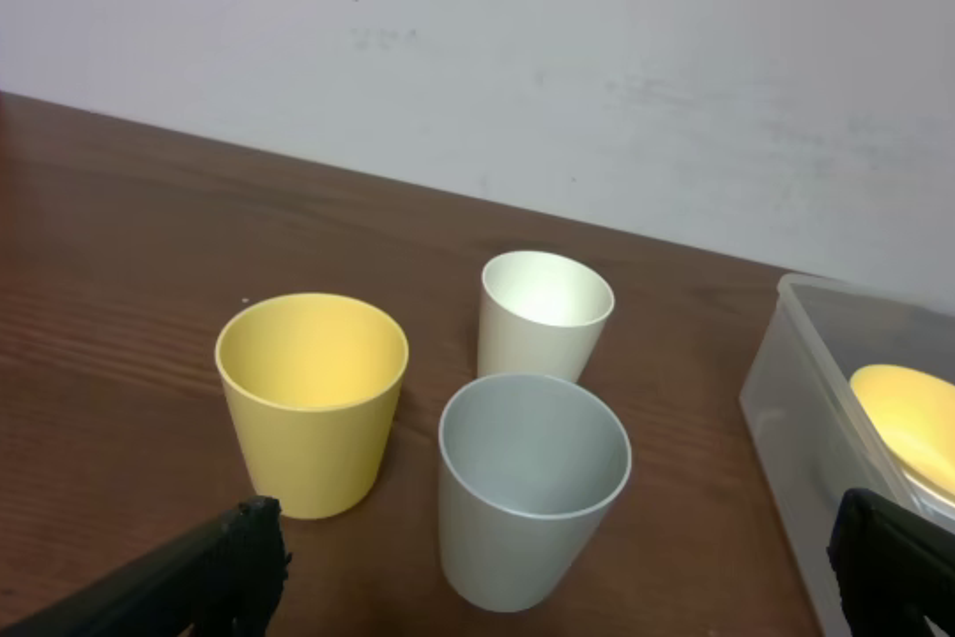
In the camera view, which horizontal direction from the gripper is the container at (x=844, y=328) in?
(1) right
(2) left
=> 1
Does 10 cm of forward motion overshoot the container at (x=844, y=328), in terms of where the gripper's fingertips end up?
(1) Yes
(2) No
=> 2
